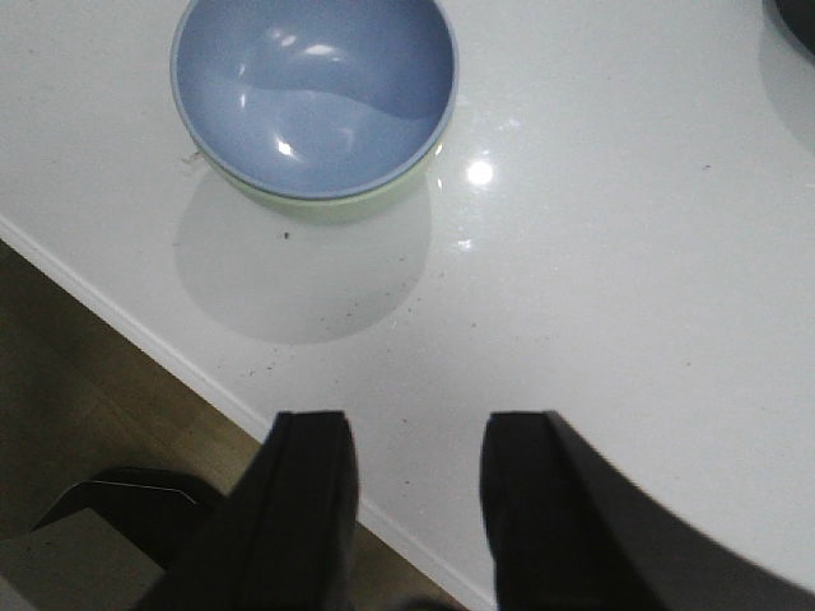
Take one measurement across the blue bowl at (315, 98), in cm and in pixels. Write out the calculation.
Real size ≈ 13.0 cm
Edges: (176, 99), (452, 99)
Size in pixels = 452 − 176 = 276 px
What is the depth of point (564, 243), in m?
0.35
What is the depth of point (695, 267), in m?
0.34
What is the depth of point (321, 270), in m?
0.34
